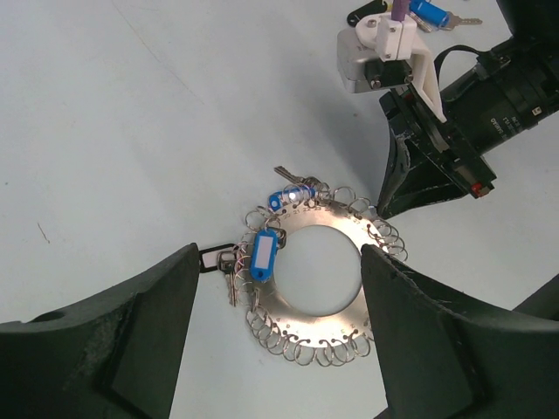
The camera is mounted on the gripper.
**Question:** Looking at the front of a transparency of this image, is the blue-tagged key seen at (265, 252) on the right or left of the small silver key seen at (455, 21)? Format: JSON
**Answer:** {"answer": "left"}

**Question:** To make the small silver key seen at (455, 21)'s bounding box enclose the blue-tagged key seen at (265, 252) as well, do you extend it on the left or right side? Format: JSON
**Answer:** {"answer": "left"}

